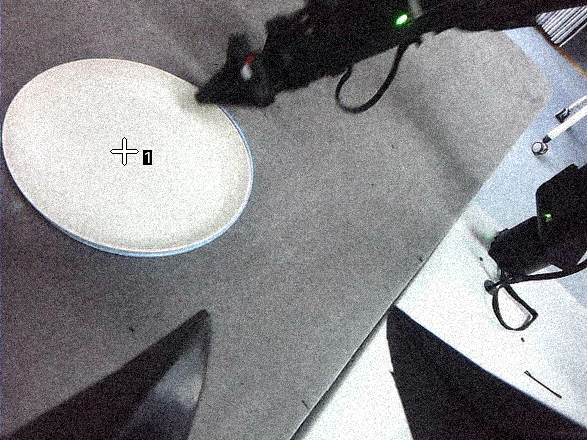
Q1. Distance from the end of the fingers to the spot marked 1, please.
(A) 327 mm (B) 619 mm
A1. A

